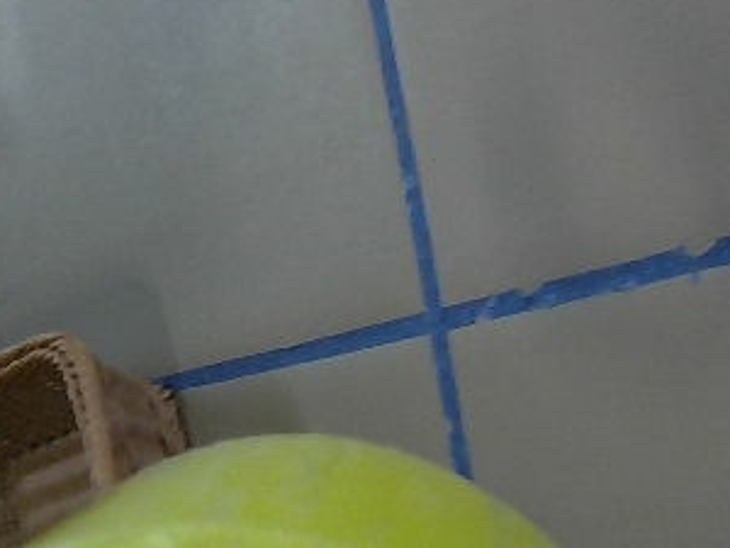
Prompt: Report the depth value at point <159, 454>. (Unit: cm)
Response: About 59.5 centimeters.

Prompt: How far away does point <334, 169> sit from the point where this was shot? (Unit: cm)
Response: 52.6 centimeters.

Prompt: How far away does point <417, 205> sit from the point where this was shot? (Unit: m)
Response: 0.487 meters from the camera.

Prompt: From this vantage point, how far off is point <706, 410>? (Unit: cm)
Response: About 38.5 centimeters from the camera.

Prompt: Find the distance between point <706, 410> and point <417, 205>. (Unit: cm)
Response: I get 16.1 centimeters.

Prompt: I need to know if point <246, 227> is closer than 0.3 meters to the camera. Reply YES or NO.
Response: NO

